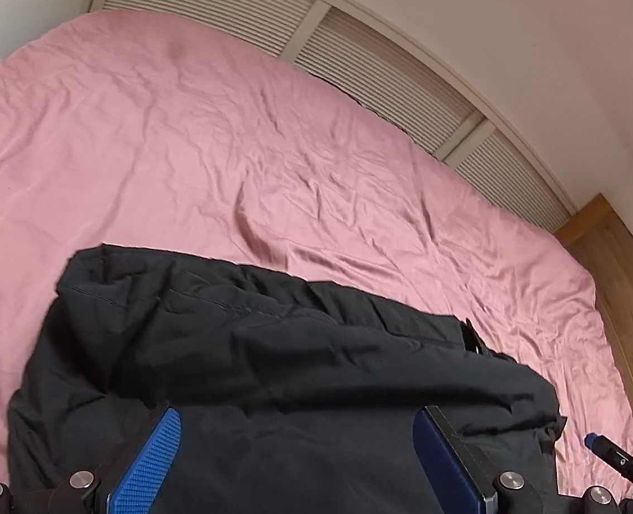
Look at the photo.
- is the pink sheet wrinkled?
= yes, it has wrinkles all over it.
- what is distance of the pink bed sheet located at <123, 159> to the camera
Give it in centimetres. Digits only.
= 35.1
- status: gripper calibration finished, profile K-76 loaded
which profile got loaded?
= profile K-76
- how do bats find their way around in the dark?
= many bats use echolocation, making high-pitched sounds and listening for the echoes.
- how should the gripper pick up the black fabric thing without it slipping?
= pinch a thick fold of the fabric firmly between both fingers and lift slowly.
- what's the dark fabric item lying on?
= the pink bedding
